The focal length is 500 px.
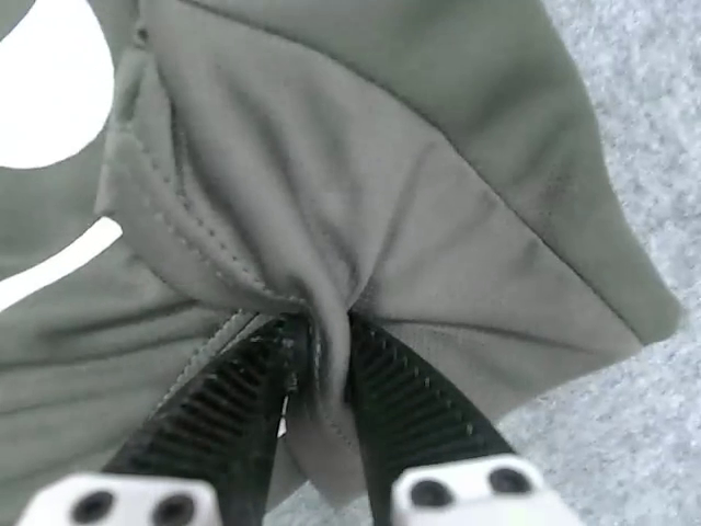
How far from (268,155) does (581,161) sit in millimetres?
76

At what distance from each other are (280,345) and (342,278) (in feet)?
0.074

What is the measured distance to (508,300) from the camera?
0.133 meters

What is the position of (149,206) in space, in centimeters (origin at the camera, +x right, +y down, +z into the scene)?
(-4.3, -1.1, 11.0)

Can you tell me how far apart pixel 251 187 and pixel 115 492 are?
2.55 inches

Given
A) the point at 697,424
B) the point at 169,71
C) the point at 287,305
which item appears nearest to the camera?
the point at 169,71

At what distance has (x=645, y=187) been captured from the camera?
0.433ft

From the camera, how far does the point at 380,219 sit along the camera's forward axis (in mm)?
121

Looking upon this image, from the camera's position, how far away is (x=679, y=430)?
6.45 inches

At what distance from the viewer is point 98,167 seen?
10.5 centimetres

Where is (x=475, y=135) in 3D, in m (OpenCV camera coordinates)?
(0.032, -0.029, 0.121)

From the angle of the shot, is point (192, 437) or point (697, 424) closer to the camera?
point (192, 437)

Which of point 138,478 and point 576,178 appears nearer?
point 138,478

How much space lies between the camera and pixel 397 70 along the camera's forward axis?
11.2 cm

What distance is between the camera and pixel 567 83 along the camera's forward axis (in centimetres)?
11.7

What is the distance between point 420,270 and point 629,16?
0.077m

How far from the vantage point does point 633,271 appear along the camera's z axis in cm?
13.4

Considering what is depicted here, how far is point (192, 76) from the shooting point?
10.4 centimetres

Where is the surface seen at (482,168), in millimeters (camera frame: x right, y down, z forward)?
(34, -22, 124)

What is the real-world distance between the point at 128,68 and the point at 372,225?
0.062 m

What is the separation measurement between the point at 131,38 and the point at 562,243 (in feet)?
0.368

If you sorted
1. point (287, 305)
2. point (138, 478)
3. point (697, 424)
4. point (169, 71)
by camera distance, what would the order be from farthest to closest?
point (697, 424) > point (287, 305) > point (169, 71) > point (138, 478)

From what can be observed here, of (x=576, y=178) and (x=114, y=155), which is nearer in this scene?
(x=114, y=155)
